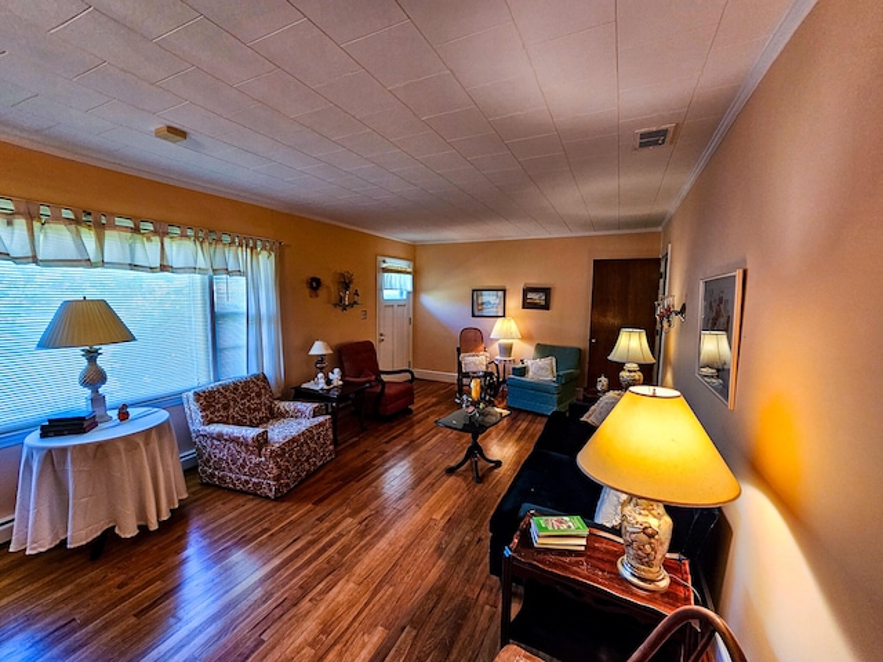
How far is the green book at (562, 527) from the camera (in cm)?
156.7
